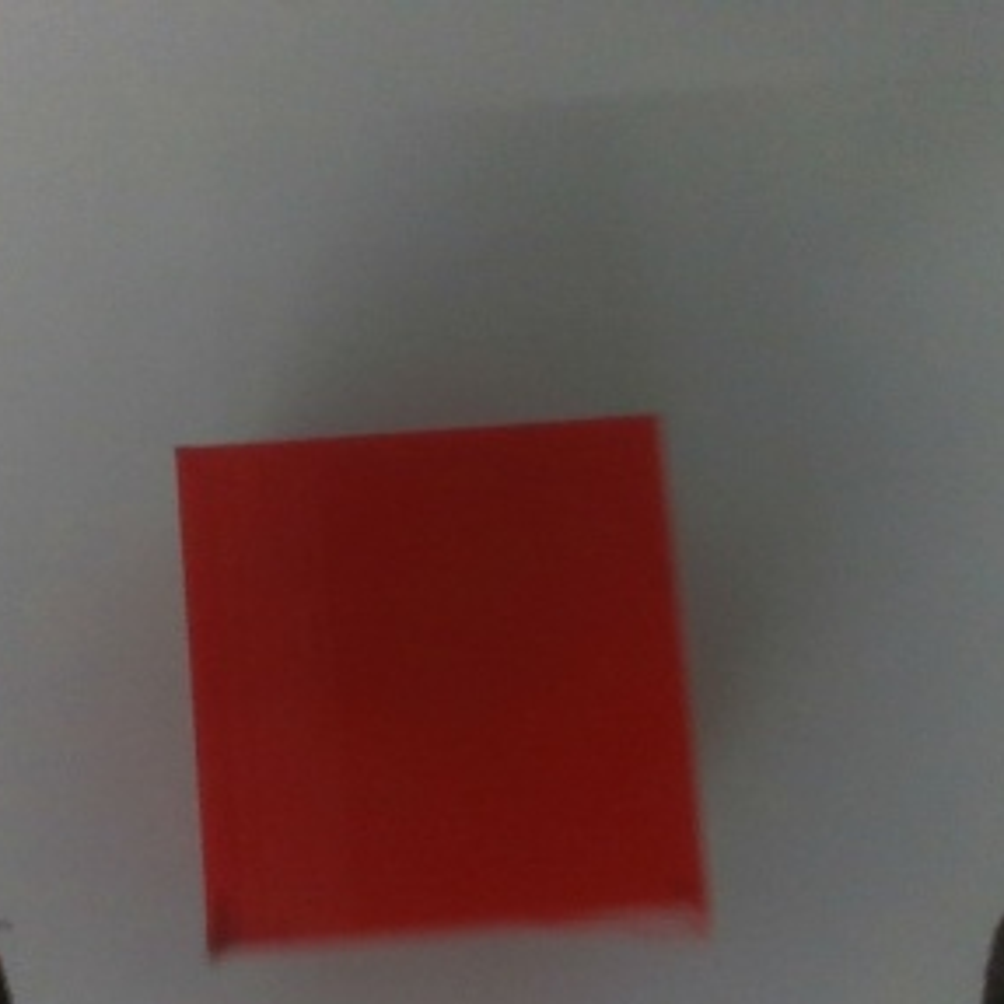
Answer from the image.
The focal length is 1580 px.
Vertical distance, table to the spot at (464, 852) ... 4.1 centimetres.
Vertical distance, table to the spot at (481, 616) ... 4.4 centimetres.
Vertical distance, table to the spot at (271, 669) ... 4.2 centimetres.
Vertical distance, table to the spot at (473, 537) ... 4.4 centimetres.
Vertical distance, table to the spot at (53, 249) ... 0.0 centimetres.
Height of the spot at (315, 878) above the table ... 4.1 centimetres.
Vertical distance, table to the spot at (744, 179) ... 0.0 centimetres.
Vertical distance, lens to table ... 20.8 centimetres.
